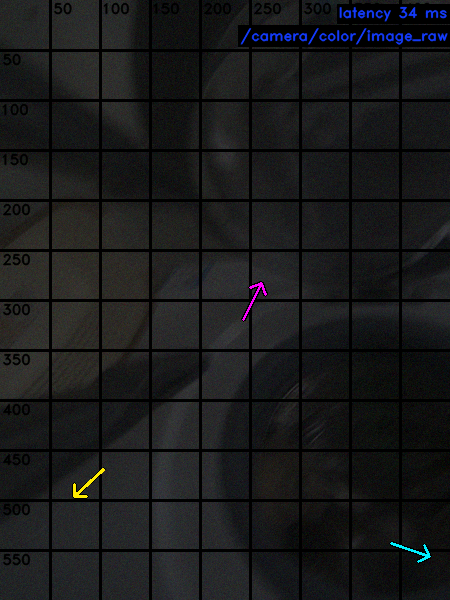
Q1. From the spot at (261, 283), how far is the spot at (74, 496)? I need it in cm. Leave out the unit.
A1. 42.1

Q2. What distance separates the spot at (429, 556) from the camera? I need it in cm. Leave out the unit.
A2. 55.9

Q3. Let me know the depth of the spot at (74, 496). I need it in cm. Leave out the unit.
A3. 44.5

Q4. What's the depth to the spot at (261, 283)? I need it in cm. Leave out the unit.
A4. 61.2

